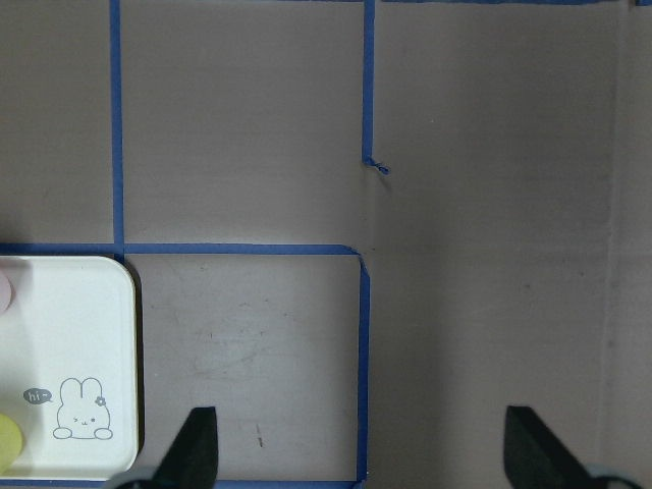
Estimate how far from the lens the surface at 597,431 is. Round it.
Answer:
19 inches.
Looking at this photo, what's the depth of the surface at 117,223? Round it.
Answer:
18 inches.
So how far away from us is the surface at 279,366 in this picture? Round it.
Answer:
19 inches.
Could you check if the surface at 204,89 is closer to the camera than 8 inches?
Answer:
No.
